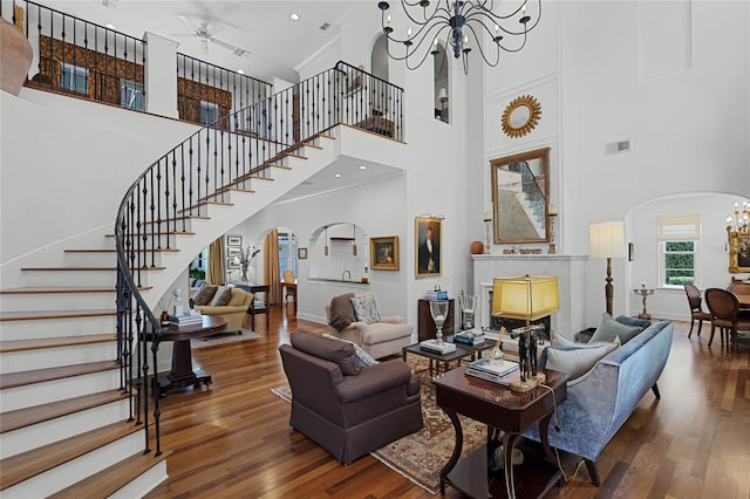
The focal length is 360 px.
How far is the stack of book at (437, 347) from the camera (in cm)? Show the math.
Edges: (420, 342), (455, 350)
Actual span ≈ 39.0 cm
Span in the image = sqrt((455 - 420)^2 + (350 - 342)^2) = 36 px
Distance from the camera = focal length * actual span / span in the image = 360 * 39.0 / 36 = 390.0 cm
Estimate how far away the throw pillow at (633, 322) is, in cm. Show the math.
Edges: (615, 318), (651, 325)
Actual span ≈ 37.1 cm
Span in the image = sqrt((651 - 615)^2 + (325 - 318)^2) = 37 px
Distance from the camera = focal length * actual span / span in the image = 360 * 37.1 / 37 = 361.0 cm
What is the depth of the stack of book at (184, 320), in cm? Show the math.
Edges: (169, 322), (203, 317)
Actual span ≈ 39.4 cm
Span in the image = sqrt((203 - 169)^2 + (322 - 317)^2) = 34 px
Distance from the camera = focal length * actual span / span in the image = 360 * 39.4 / 34 = 417.2 cm
